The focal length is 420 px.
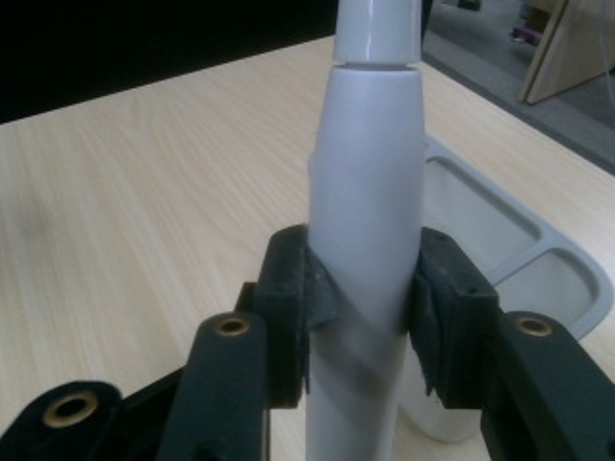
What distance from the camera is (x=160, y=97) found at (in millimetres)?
476

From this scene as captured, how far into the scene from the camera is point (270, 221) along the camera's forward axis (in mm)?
348

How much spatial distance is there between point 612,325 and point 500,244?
0.141m

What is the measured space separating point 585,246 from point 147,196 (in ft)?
1.213

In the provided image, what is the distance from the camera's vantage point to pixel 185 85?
49.3 centimetres

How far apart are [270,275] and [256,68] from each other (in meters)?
0.492

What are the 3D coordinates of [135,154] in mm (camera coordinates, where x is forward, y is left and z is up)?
(407, 166, 73)

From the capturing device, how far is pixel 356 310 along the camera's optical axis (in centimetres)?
8.9

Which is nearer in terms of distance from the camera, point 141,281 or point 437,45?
point 141,281

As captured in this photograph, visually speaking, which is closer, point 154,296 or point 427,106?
point 154,296

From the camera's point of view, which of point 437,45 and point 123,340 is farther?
point 437,45

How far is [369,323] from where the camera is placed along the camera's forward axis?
90 millimetres

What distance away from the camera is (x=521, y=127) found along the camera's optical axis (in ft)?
1.441

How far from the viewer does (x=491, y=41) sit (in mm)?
2078

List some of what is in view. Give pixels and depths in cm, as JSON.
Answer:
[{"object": "grey box", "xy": [527, 260], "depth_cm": 19.5}]

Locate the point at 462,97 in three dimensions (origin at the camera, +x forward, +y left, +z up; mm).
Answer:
(479, -180, 155)

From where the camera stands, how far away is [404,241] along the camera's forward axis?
0.087m

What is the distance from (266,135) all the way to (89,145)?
175 mm
